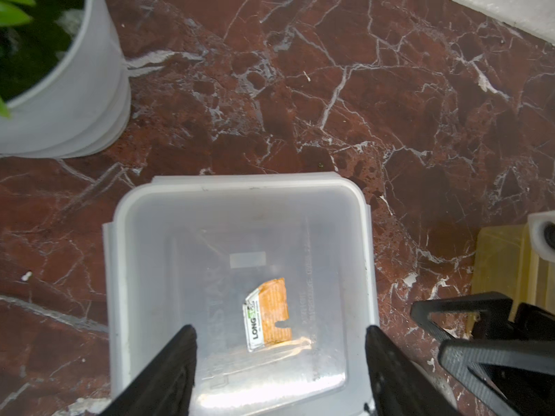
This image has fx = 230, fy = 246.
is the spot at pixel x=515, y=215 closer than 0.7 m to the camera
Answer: yes
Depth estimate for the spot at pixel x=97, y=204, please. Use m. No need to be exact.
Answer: I'd estimate 0.21 m.
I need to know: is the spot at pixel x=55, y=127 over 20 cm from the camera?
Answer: no
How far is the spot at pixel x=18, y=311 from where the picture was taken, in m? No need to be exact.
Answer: Its depth is about 0.19 m.
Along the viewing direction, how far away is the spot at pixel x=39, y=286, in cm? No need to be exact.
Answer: It's roughly 19 cm from the lens.
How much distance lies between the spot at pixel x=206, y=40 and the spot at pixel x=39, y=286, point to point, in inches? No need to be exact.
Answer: Estimated: 10 in.
